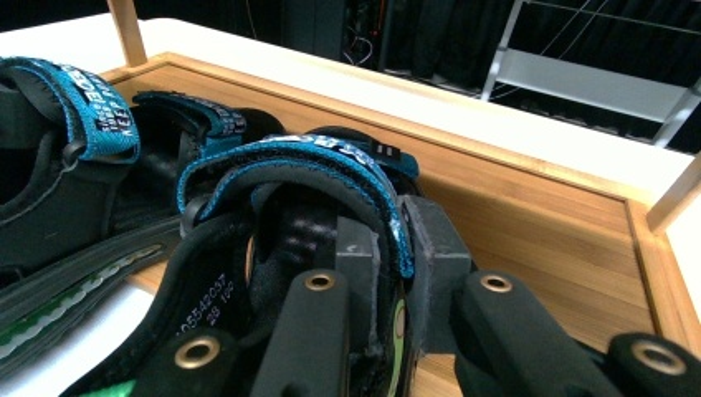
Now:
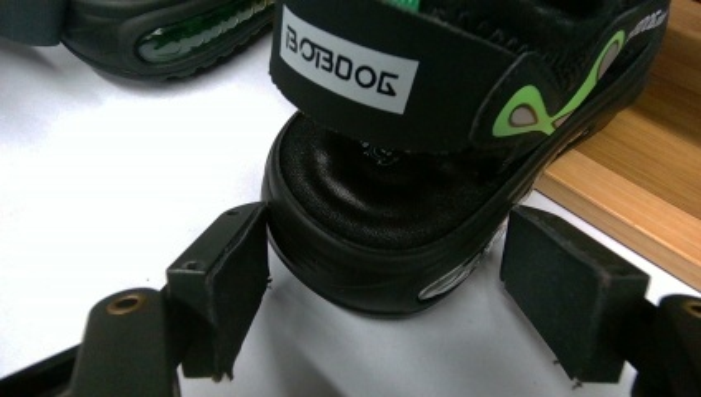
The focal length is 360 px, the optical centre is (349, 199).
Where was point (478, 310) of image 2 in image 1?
out of view
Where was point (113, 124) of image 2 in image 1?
out of view
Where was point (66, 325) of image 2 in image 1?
out of view
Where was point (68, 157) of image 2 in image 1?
out of view
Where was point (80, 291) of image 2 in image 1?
out of view
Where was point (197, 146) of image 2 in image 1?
out of view
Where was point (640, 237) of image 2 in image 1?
out of view
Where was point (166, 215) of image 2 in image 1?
out of view
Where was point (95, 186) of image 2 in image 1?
out of view
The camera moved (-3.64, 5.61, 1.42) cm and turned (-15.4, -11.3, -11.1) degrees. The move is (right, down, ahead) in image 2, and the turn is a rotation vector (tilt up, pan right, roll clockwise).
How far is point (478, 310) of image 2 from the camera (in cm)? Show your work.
In image 1: out of view, so can't triangulate
Depth ≈ 11.1 cm
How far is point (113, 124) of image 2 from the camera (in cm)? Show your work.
In image 1: out of view, so can't triangulate
Depth ≈ 14.0 cm
